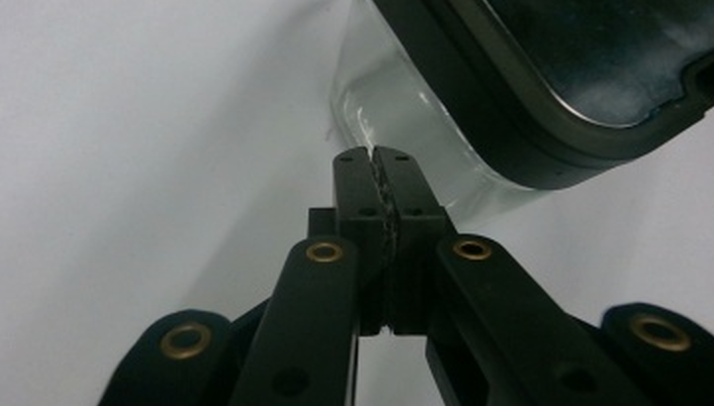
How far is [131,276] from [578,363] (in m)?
0.13

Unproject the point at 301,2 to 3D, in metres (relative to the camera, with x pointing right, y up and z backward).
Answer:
(-0.023, 0.081, -0.171)

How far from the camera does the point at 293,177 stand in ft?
0.50

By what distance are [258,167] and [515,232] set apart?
0.318ft

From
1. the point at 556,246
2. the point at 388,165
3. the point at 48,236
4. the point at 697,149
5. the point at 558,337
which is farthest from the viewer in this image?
the point at 697,149

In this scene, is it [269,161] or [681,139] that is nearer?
[269,161]

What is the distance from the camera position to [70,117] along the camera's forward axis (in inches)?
5.59

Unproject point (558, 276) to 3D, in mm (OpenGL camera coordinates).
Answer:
(73, -27, -160)

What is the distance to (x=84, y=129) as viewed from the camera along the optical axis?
0.466 feet

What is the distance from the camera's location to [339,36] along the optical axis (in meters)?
0.17

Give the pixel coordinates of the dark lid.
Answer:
(554, 62)

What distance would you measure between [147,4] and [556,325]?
17.2 cm

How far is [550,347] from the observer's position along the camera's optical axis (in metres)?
0.06

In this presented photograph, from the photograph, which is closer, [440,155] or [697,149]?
[440,155]

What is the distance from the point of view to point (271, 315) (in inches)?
2.42

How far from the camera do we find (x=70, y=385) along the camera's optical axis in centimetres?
12.2

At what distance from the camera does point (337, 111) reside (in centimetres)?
16.1

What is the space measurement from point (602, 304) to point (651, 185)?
56mm
